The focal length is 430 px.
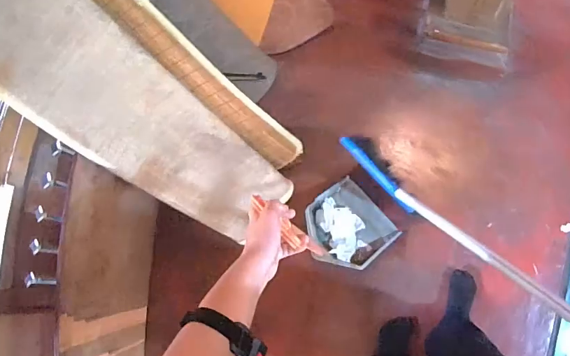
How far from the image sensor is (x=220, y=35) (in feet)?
3.858

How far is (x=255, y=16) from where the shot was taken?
1.253m

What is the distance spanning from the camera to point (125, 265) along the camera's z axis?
4.109 ft

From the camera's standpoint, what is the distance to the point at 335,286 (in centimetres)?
125.7

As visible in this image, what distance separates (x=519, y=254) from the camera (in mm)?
1155

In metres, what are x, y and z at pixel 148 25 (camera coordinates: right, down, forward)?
(-0.292, -0.310, 0.815)

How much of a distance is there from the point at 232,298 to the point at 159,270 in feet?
3.734

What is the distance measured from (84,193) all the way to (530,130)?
1.349m

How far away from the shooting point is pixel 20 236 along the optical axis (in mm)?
949

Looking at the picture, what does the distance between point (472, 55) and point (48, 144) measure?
1.182 m

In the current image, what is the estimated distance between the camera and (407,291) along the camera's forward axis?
1186 mm

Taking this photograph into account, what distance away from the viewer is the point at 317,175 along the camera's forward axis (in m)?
1.305

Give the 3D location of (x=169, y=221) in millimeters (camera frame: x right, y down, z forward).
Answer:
(-435, 149, 1557)

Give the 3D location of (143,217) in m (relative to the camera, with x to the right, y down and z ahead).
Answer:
(-0.476, 0.116, 1.371)

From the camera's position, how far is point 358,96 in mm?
1358
